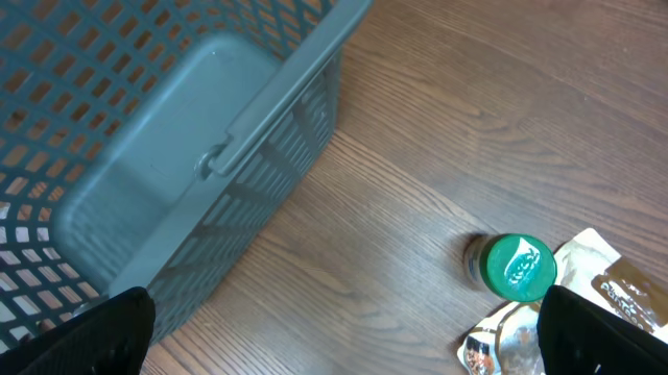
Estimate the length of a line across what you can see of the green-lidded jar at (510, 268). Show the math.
True size: about 6.1 cm
Edge pixels: (510, 234), (510, 299)
Size in pixels = 299 - 234 = 65 px
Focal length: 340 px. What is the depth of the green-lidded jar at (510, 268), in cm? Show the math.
Depth = focal length * true size / size in pixels = 340 * 6.1 / 65 = 31.9 cm
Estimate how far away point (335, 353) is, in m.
0.406
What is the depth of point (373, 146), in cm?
44.5
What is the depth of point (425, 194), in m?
0.428
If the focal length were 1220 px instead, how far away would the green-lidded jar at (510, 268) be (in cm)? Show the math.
Depth = focal length * true size / size in pixels = 1220 * 6.1 / 65 = 114.5 cm
